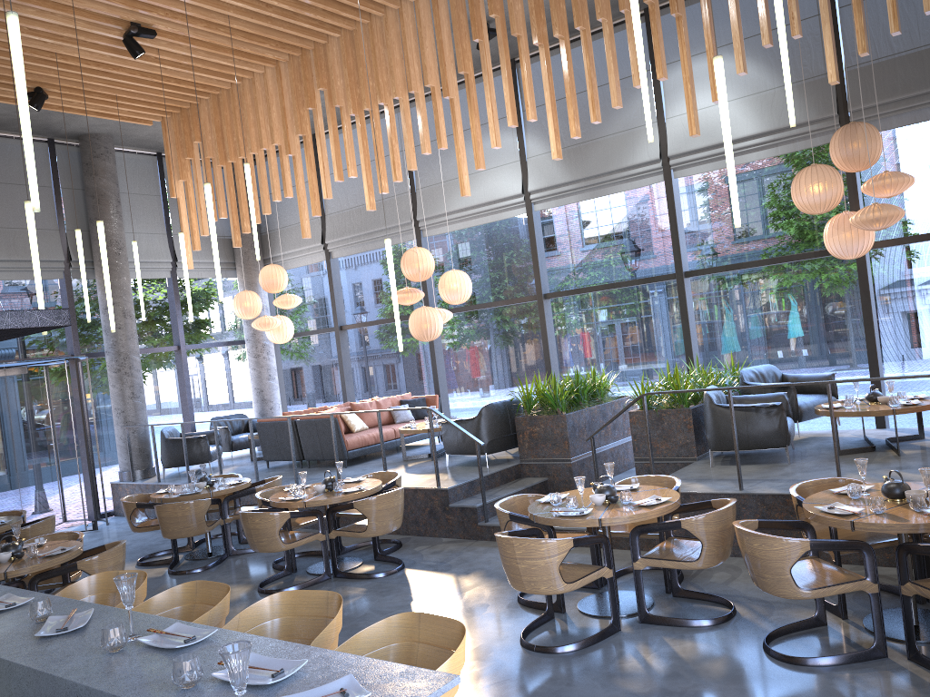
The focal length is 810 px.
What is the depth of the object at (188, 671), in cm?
238.1
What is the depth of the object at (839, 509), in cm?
474.1
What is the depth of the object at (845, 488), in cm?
522.0
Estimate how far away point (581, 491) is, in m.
5.613
